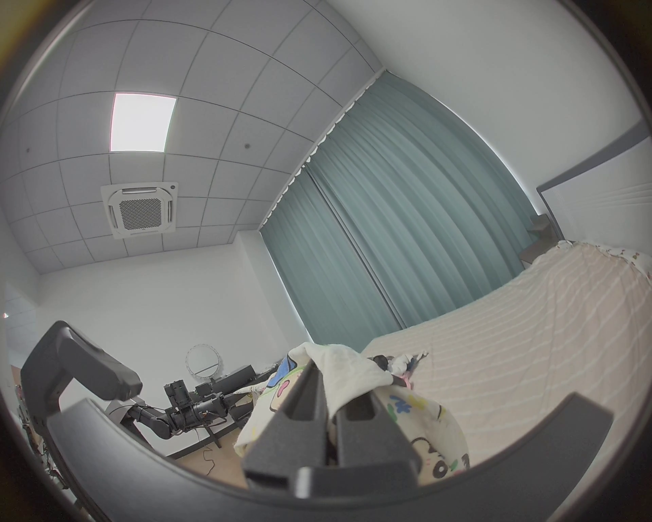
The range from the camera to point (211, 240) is 283 cm.
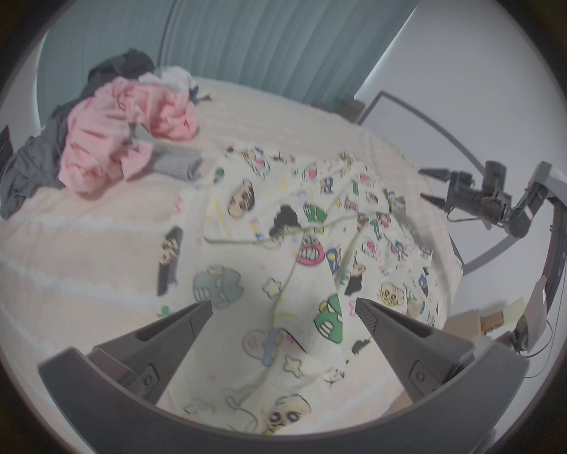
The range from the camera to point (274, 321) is 13 cm.
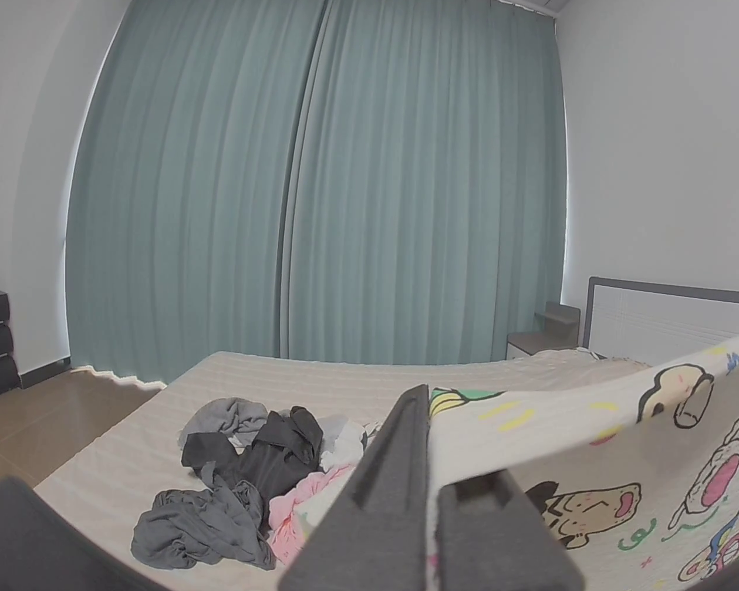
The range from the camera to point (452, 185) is 163 cm.
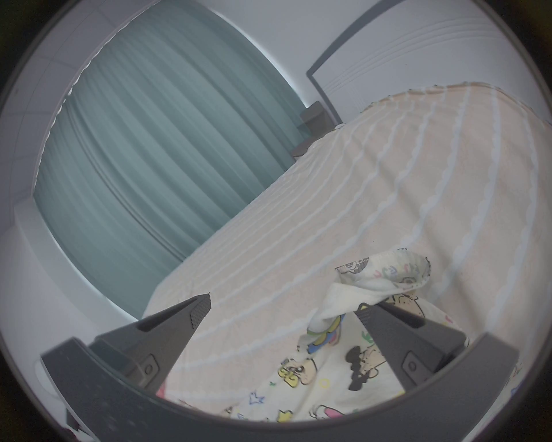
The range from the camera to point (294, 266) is 29 cm.
